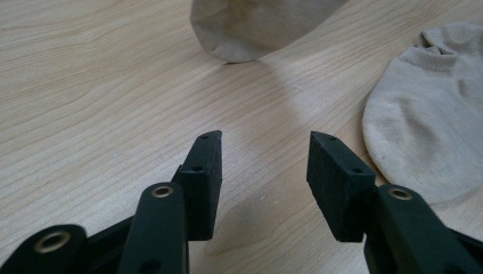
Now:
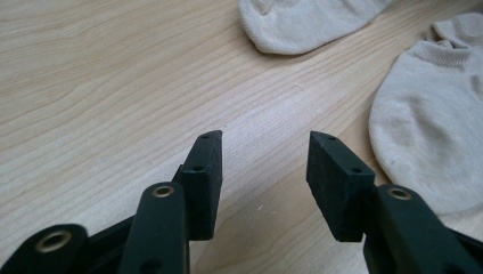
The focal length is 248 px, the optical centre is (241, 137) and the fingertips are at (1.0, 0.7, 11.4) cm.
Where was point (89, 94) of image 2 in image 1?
[105, 94]
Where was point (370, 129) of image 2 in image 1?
[364, 127]
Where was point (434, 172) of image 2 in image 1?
[422, 167]
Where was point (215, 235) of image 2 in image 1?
[220, 224]
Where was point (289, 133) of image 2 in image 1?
[289, 130]
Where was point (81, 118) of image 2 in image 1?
[98, 116]
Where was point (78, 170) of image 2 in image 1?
[95, 163]
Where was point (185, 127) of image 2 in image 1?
[193, 124]
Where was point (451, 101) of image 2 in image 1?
[438, 102]
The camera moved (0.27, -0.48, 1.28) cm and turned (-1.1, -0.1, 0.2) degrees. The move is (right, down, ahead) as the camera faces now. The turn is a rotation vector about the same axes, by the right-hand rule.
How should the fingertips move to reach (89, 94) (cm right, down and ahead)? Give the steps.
Same point in image 1: (105, 94)
Lens distortion: small
Without the rotation = (105, 94) rotated by (1.1, 0.1, -0.2) degrees = (105, 90)
Disparity in x = 105 - 89 = 16 px
Pixels from centre = 105 - 241 = -136 px
Depth = (focal length · move right - pixels from centre · move ahead) / disparity = (248 · 0.27 - (-136) · 1.28) / 16 = (66.96 - (-174.08)) / 16 = 241.04 / 16 = 15.1 cm
Right of the camera = (x - centre x) · depth / focal length = (89 - 241) · 15.1 / 248 = -9.3 cm
Down from the camera = (y - centre y) · depth / focal length = (94 - 137) · 15.1 / 248 = -2.6 cm
Offset = (right, down, depth) - fingertips = (-9.3, -2.6, 15.1) - (1.0, 0.7, 11.4) = (-10.3, -3.3, 3.7) cm
Would the fingertips close on that exact spot? no
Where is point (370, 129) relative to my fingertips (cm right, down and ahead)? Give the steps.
Same point in image 1: (364, 127)
Lens distortion: small
Without the rotation = (364, 127) rotated by (1.1, 0.1, -0.2) degrees = (365, 122)
Disparity in y = 122 - 129 = -7 px, too small to triangulate
Depth by eye ≈ 14.4 cm
Right of the camera = (x - centre x) · depth / focal length = (370 - 241) · 14.4 / 248 = 7.5 cm
Down from the camera = (y - centre y) · depth / focal length = (129 - 137) · 14.4 / 248 = -0.5 cm
Offset = (right, down, depth) - fingertips = (7.5, -0.5, 14.4) - (1.0, 0.7, 11.4) = (6.5, -1.2, 3.0) cm
Would the fingertips close on that exact spot? no
